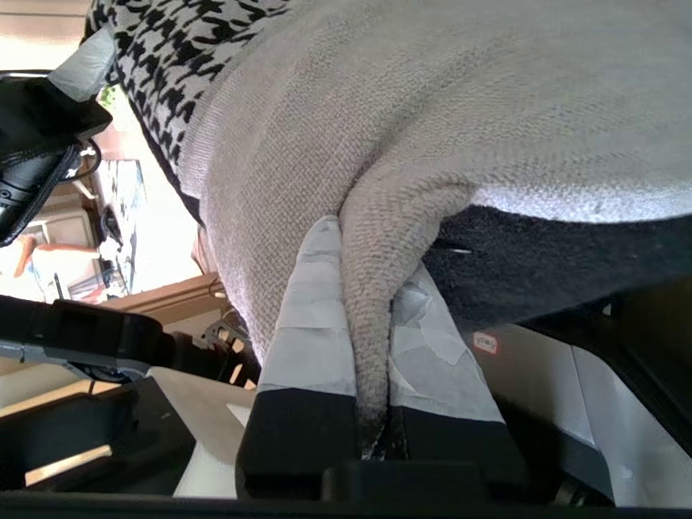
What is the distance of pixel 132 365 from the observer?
543mm

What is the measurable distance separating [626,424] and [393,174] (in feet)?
1.272

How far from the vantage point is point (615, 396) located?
39.4 centimetres

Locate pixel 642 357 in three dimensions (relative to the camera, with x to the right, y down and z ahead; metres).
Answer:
(0.244, 0.081, 0.397)

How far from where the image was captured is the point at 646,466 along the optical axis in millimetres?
394

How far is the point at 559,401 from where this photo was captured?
0.442m

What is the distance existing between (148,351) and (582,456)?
0.482m

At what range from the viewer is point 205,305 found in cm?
112.9

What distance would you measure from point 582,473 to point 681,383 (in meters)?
0.123

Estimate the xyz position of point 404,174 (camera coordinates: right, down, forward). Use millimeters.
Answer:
(14, -21, 116)

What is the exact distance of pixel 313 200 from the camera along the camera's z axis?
0.423ft

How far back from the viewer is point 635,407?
15.17 inches

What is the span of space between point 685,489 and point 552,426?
0.348 ft

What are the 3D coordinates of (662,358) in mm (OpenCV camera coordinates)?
(266, 84, 408)

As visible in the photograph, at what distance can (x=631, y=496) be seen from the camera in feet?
1.355

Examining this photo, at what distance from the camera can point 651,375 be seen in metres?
0.391

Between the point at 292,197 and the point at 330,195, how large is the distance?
0.043 feet

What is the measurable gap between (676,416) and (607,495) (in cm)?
11.0
